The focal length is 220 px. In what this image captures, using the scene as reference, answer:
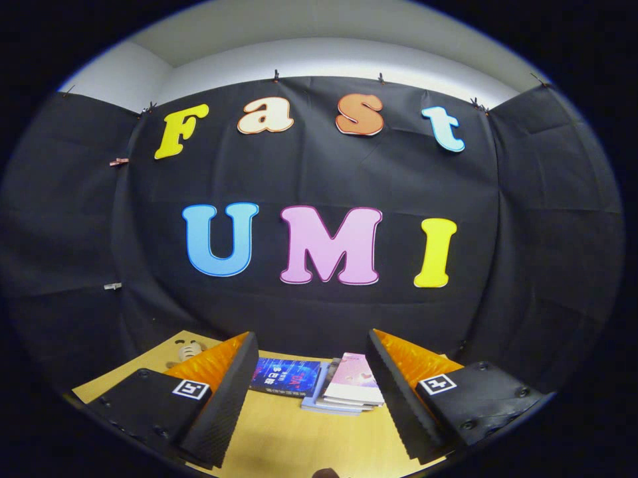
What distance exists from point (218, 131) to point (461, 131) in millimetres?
1094

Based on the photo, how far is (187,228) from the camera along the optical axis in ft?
2.603

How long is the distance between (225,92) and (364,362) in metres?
1.425

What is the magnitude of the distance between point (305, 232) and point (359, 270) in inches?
9.63

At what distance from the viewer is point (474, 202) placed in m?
0.729

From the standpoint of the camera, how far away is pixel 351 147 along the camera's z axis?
752 mm

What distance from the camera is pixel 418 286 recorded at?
750mm

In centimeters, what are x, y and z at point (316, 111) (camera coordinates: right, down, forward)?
(-0.7, -60.3, 75.0)

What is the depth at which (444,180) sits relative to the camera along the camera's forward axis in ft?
2.412

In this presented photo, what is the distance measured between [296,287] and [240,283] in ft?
0.709

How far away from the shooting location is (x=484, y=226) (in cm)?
73.0

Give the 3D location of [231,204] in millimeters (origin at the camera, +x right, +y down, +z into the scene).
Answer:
(-333, -153, 780)

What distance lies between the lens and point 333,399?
38.8cm

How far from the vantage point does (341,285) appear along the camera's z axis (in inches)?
29.92
